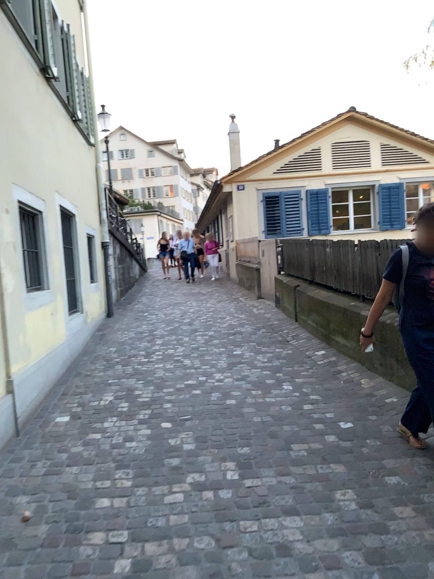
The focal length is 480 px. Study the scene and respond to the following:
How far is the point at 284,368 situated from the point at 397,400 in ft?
4.49

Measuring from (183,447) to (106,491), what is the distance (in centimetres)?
63

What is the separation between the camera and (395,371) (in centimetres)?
416

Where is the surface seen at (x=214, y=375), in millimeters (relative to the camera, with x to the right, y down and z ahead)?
(-13, 915, 4793)

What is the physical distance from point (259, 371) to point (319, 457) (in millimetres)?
1946

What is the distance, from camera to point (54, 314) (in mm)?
4805

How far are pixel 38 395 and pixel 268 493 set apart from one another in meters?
2.21

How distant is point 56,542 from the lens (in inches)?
86.2

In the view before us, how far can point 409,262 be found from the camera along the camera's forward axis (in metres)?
2.76

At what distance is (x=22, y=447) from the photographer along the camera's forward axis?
10.5ft

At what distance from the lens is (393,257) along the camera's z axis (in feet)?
9.39

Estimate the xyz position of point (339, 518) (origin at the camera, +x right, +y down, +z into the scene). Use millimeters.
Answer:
(599, 1142, 2352)

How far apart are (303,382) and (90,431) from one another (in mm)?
1995

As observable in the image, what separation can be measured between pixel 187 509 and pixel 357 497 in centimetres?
88

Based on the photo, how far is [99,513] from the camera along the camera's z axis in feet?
7.95

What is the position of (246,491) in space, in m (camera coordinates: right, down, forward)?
(0.16, 1.12, 2.61)

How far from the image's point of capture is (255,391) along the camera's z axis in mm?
4250

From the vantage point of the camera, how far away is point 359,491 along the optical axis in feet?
8.49
